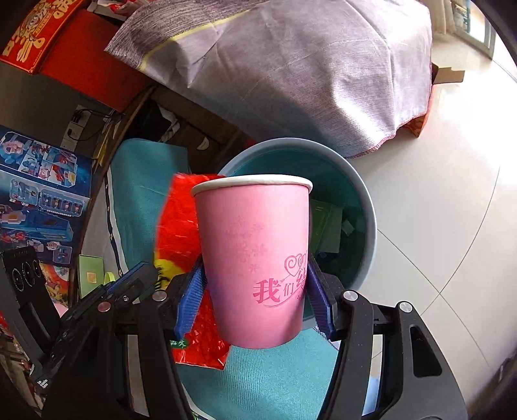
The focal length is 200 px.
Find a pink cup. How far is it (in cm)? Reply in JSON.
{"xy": [252, 219], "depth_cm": 8.0}
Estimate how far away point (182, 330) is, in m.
0.064
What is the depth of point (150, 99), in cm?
40.5
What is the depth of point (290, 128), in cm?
27.3
